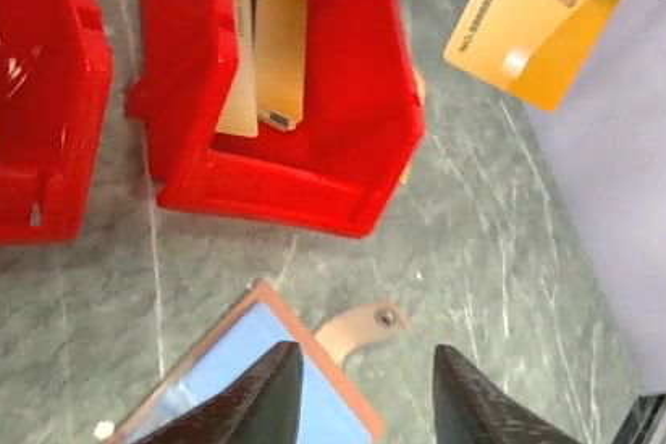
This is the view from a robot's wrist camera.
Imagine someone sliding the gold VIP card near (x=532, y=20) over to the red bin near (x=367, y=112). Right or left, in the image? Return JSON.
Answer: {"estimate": "left"}
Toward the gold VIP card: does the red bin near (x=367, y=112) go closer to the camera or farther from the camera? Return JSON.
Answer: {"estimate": "closer"}
